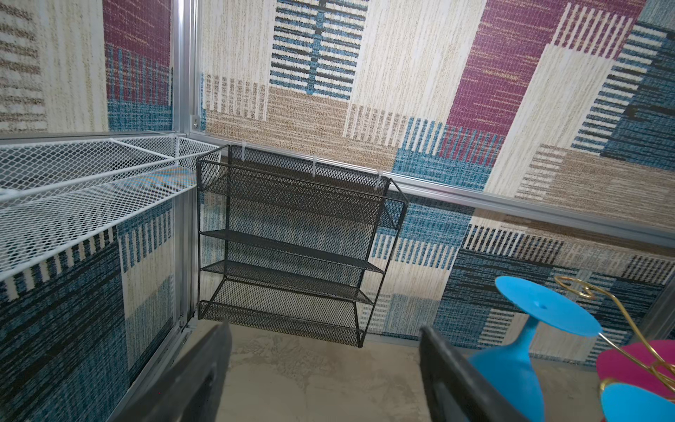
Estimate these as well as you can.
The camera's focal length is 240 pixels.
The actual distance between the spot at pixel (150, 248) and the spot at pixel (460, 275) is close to 69.3 cm.
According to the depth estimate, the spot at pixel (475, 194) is 48.0 cm from the camera.
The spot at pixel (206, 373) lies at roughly 7.6 cm from the camera.
